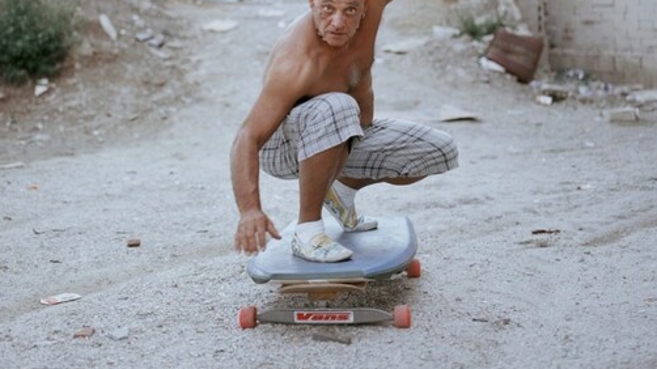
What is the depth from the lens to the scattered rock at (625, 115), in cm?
792.2
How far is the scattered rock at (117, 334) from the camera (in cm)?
304.5
